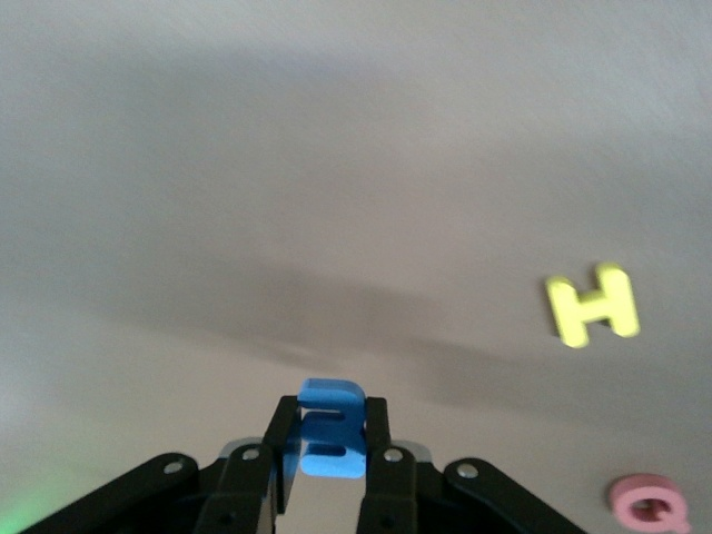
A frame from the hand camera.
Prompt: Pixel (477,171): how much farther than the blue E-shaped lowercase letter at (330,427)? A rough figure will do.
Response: 3 cm

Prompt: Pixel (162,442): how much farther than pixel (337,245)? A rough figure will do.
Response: 8 cm

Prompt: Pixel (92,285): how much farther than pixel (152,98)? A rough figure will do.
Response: 5 cm

